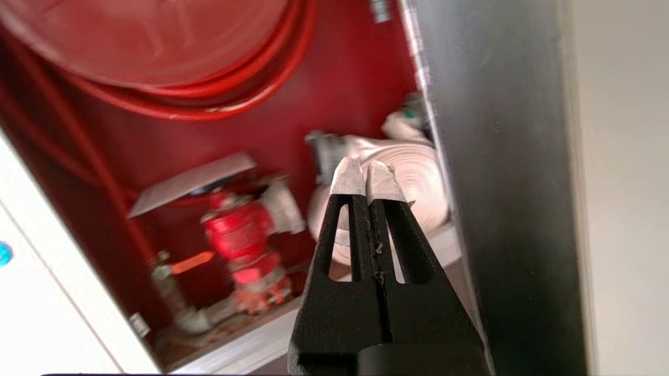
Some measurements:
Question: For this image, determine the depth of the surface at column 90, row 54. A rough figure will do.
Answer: 465 mm

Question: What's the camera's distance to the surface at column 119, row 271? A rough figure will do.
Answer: 580 mm

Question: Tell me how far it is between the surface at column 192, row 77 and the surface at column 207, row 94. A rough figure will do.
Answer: 50 mm

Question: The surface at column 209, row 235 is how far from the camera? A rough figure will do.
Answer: 634 mm

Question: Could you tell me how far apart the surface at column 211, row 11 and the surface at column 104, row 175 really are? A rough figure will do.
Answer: 317 mm

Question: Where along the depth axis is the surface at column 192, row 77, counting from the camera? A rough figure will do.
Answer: 517 mm

